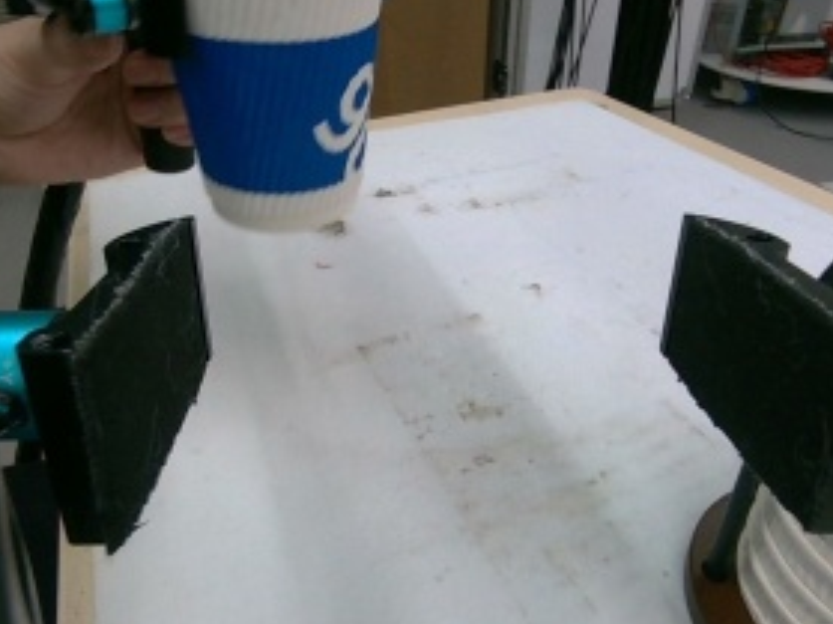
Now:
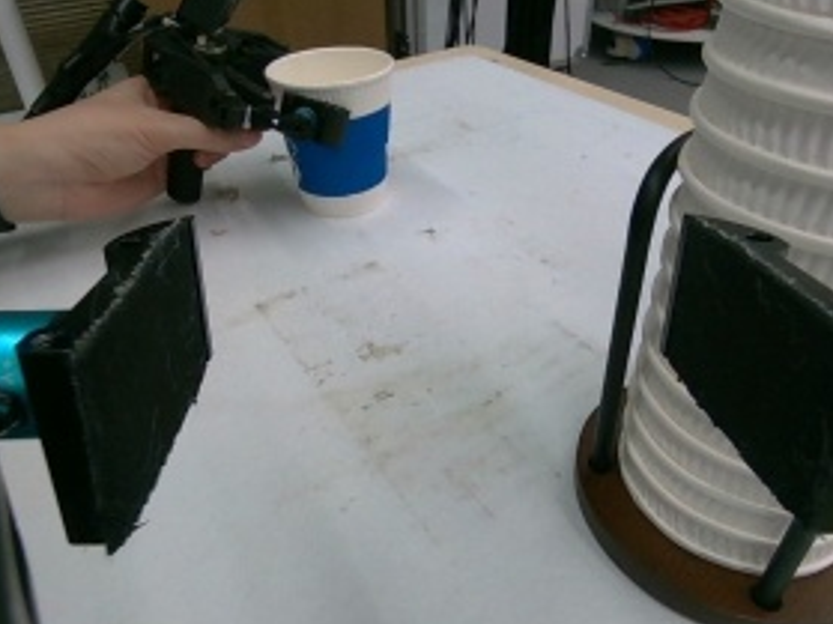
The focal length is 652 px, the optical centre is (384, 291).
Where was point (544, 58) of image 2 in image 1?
[648, 101]
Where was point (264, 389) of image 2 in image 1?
[363, 438]
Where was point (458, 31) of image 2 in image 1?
[562, 69]
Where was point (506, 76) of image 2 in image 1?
[615, 124]
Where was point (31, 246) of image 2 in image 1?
hidden
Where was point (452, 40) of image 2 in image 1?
[554, 78]
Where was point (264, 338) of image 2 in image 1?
[364, 383]
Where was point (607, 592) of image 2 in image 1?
out of view
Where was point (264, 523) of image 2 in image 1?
[358, 582]
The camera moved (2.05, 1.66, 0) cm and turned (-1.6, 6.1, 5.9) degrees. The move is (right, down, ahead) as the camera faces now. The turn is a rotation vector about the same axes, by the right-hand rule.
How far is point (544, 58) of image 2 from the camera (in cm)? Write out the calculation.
Match in image 1: (648, 101)
Lens distortion: small
Corrected for the turn = (648, 101) rotated by (1.6, -6.1, -5.9) degrees = (551, 66)
Disparity in y = 66 - 58 = 8 px, too small to triangulate
Depth ≈ 152.9 cm
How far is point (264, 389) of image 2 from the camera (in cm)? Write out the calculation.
Match in image 1: (363, 438)
Lens distortion: small
Corrected for the turn = (363, 438) rotated by (1.6, -6.1, -5.9) degrees = (308, 425)
Disparity in x = 308 - 264 = 44 px
Pixels from centre = 308 - 384 = -76 px
Depth = (focal length × move right - pixels from centre × move ahead) / disparity = (652 × 2.05 - (-76) × 0) / 44 = (1336.6 - 0) / 44 = 1336.6 / 44 = 30.4 cm
